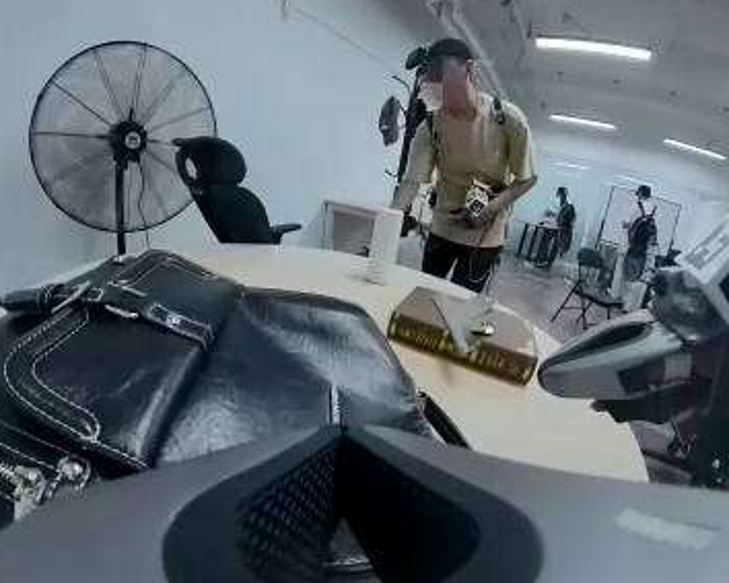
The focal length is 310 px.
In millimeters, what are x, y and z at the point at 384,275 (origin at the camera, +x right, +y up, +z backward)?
(46, 38, -716)

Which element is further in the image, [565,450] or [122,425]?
[565,450]

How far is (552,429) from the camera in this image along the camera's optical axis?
0.335 metres

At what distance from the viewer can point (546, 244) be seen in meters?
4.388

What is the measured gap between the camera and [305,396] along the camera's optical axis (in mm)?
199

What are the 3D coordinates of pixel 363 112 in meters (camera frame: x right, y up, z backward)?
(0.010, 1.544, -2.434)

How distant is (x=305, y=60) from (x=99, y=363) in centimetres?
236.5

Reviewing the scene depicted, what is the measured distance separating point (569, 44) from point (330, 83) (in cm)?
247.7

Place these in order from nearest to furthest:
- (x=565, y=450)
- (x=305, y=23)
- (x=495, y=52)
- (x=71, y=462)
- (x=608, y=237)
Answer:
(x=71, y=462) → (x=565, y=450) → (x=305, y=23) → (x=495, y=52) → (x=608, y=237)

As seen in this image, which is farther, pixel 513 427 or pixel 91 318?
pixel 513 427

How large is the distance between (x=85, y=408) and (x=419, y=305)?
18.56 inches

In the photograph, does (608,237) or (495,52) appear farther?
(608,237)

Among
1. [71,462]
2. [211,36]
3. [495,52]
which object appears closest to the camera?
[71,462]

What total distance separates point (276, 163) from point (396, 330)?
1.816 m

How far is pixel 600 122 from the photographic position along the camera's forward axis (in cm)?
370.0

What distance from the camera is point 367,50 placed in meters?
2.200

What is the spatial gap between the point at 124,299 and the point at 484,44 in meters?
4.211

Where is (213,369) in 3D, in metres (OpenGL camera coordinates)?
(-0.093, -0.050, -0.177)

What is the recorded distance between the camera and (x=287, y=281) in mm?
633

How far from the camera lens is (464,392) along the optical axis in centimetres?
38.6

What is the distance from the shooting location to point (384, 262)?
0.707 meters

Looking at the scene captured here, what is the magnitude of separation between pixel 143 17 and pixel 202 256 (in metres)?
1.404

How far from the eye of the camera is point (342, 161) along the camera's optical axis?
7.986ft
